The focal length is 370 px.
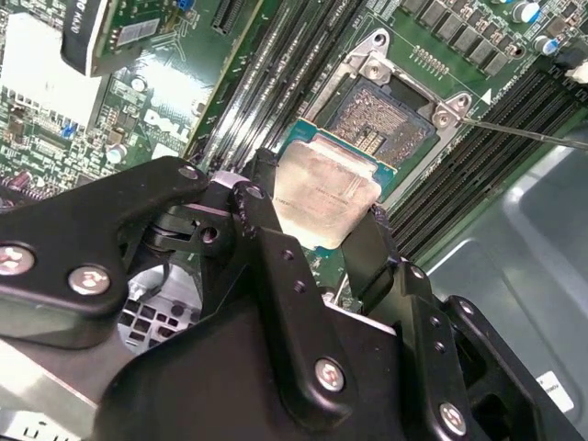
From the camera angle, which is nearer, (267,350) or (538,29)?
(267,350)

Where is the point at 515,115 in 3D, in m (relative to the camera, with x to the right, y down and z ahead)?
(0.120, -0.055, 0.193)

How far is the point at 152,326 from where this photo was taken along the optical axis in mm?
286

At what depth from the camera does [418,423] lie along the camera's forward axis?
6.5 cm

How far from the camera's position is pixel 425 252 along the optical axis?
0.247m

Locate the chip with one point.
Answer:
(326, 197)

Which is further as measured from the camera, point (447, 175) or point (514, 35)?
point (447, 175)

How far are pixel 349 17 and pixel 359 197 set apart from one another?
90 mm

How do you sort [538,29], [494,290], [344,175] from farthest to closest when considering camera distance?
[494,290]
[538,29]
[344,175]

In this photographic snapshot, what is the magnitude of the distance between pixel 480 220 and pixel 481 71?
9.3 centimetres

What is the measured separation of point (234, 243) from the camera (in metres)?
0.102

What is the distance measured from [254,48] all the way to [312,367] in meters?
0.154

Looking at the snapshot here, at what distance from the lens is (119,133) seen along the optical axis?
0.203 metres

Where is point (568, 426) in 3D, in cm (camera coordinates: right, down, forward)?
(6.3, 4.8, 8.3)

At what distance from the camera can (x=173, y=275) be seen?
285 mm

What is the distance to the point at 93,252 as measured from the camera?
6.4cm

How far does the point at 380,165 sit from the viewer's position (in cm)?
14.1

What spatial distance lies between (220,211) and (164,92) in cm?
11.8
